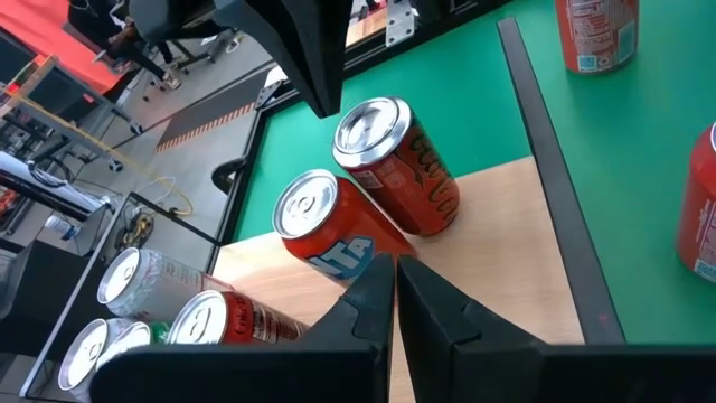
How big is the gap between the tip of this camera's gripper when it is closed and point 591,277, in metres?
0.07

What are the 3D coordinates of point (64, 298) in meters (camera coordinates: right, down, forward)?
(-1.663, 0.523, 2.007)

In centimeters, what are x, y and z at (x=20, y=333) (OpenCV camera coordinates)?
(-169.9, 63.9, 179.3)

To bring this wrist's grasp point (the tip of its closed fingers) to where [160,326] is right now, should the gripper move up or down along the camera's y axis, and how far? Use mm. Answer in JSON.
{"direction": "down", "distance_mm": 71}

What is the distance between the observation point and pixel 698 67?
0.32 meters

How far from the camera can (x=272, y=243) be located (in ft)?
1.40

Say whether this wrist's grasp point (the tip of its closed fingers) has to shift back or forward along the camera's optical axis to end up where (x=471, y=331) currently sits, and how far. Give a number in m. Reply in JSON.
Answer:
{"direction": "back", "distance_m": 0.049}

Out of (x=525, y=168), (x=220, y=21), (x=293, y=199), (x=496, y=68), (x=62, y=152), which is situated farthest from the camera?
(x=62, y=152)

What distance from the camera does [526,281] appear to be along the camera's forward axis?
0.26m

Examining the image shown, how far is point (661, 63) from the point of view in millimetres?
340

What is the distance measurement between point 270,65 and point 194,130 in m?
0.90

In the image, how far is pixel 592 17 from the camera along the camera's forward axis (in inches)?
12.57

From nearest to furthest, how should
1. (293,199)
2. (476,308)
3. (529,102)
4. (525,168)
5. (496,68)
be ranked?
(476,308) < (529,102) < (293,199) < (525,168) < (496,68)

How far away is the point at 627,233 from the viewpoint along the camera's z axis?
10.95 inches

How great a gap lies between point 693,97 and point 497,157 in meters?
0.17

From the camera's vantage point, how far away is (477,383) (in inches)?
1.96

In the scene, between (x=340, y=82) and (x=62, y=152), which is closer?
(x=340, y=82)

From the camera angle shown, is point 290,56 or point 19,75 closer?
point 290,56

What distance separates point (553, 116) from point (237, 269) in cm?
39.0

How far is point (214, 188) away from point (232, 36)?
2.29 m

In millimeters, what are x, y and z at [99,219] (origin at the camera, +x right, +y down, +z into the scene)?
(-2212, 126, 3027)

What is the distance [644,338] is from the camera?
23.9cm

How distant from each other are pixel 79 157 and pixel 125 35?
4.969 feet

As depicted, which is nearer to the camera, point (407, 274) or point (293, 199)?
point (407, 274)

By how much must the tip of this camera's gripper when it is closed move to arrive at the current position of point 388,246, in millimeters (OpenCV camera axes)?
(10, 12, 157)

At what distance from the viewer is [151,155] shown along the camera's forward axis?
3474 millimetres

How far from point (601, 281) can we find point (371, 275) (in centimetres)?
8.4
